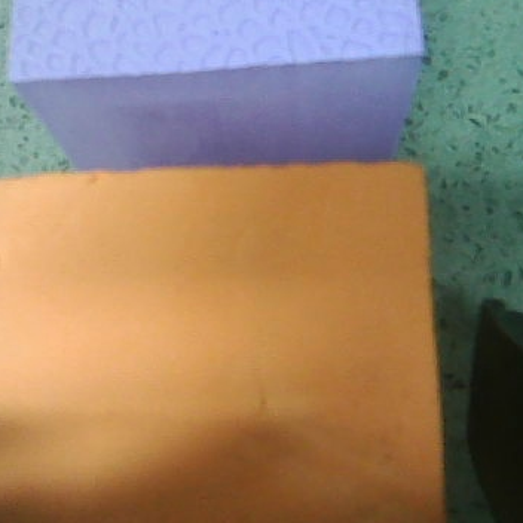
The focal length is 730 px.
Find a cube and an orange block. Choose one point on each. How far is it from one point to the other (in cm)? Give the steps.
Cube: pixel (207, 17), depth ≈ 10.7 cm
Orange block: pixel (204, 400), depth ≈ 8.8 cm
Gap across the image ≈ 5.1 cm
Depth gap = 10.7 − 8.8 = 1.9 cm
Distance = √(gap across the image² + depth gap²) = √(5.1² + 1.9²) = 5.4 cm
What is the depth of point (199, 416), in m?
0.088
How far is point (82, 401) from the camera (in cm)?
8.9
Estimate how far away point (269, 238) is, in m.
0.096
